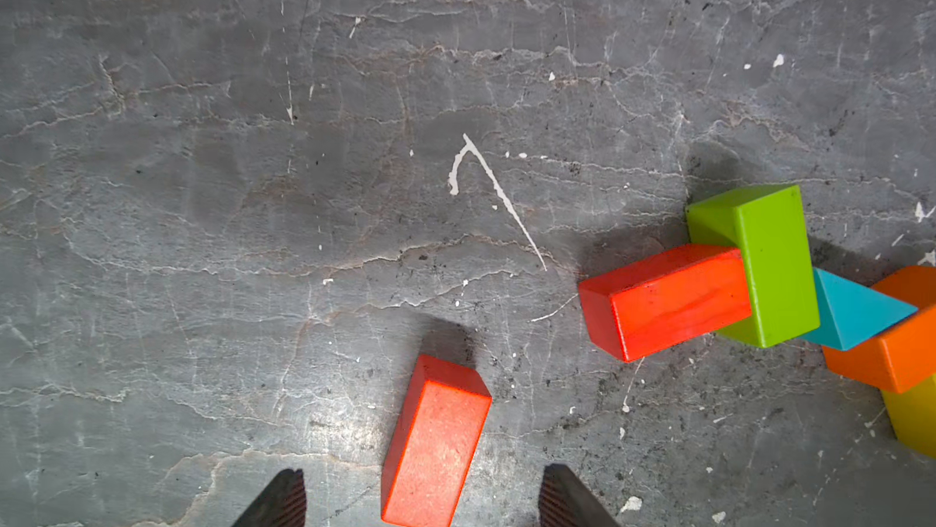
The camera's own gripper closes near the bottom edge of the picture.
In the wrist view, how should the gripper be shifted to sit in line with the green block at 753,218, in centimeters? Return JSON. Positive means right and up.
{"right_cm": 13.6, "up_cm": 3.5}
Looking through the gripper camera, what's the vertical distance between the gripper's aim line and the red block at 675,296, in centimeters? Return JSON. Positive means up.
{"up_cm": 0.8}
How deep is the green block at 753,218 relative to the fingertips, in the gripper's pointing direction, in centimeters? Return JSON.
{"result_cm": 9.1}
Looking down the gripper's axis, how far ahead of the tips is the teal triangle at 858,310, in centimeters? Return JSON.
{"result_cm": 8.4}
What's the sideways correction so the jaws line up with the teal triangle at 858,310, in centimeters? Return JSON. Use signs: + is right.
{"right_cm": 19.1}
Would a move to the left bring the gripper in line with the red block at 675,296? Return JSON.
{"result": false}
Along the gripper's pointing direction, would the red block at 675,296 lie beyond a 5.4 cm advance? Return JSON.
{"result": true}
